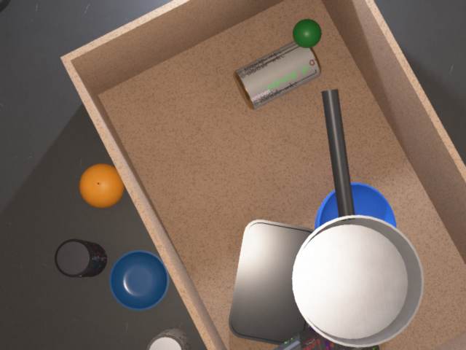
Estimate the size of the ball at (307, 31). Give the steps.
Real size ~ 4.1 cm
Endpoints: (307, 19), (307, 47)
Size in pixels = 47 - 19 = 28 px
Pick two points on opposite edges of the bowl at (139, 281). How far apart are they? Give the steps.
Real size ~ 8.9 cm
Endpoints: (139, 250), (139, 310)
Size in pixels = 310 - 250 = 60 px
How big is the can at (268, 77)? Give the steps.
Real size ~ 12.6 cm
Endpoints: (240, 92), (315, 53)
Size in pixels = sqrt((315 - 240)**2 + (92 - 53)**2) = 85 px
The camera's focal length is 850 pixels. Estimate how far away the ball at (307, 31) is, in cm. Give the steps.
Depth = focal length * real size / size in pixels = 850 * 4.1 / 28 = 124.5 cm
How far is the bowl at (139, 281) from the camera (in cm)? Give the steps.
Depth = focal length * real size / size in pixels = 850 * 8.9 / 60 = 126.1 cm
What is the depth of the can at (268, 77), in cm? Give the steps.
Depth = focal length * real size / size in pixels = 850 * 12.6 / 85 = 126.0 cm
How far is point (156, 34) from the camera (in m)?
1.194
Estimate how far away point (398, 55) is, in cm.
111.4
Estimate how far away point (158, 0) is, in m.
1.352
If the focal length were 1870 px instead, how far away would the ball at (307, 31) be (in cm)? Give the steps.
Depth = focal length * real size / size in pixels = 1870 * 4.1 / 28 = 273.8 cm
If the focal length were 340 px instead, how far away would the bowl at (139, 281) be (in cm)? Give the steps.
Depth = focal length * real size / size in pixels = 340 * 8.9 / 60 = 50.4 cm
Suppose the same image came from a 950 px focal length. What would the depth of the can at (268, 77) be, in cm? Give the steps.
Depth = focal length * real size / size in pixels = 950 * 12.6 / 85 = 140.8 cm
